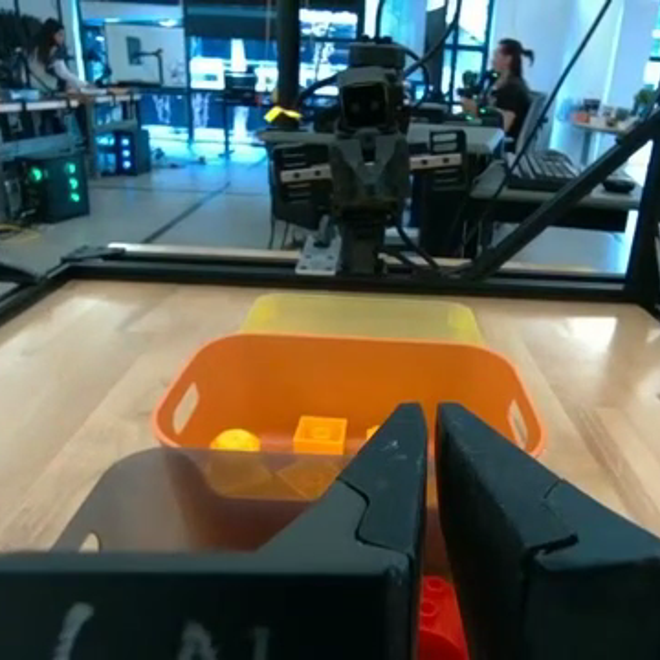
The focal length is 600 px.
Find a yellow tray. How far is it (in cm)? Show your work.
Position in the image: (374, 318)
Edges: (250, 311), (476, 322)
Apparent span = √((476 - 250)² + (322 - 311)²) = 226 px
True span ≈ 18.9 cm
Distance = focal length · true span / apparent span = 600 · 18.9 / 226 = 50.2 cm
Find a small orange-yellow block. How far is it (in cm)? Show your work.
Position in the image: (321, 431)
Edges: (294, 435), (343, 435)
Apparent span = 343 - 294 = 49 px
True span ≈ 3.3 cm
Distance = focal length · true span / apparent span = 600 · 3.3 / 49 = 40.4 cm
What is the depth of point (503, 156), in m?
1.32
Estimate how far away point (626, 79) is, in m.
4.18
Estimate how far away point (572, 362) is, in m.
0.59
